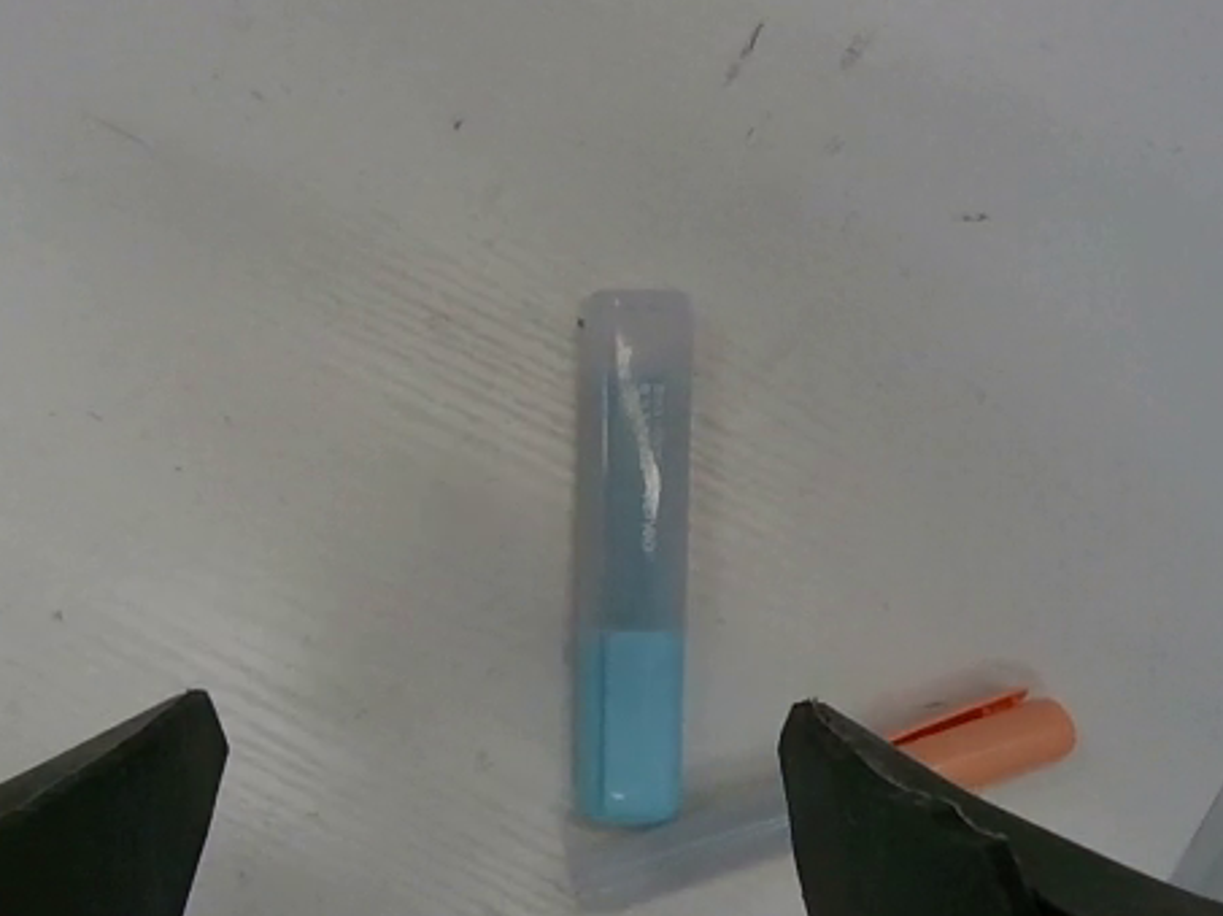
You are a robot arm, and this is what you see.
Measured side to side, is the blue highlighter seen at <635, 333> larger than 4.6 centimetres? nope
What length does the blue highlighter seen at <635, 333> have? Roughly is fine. around 12 centimetres
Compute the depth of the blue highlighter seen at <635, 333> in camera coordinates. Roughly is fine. 23 centimetres, roughly.
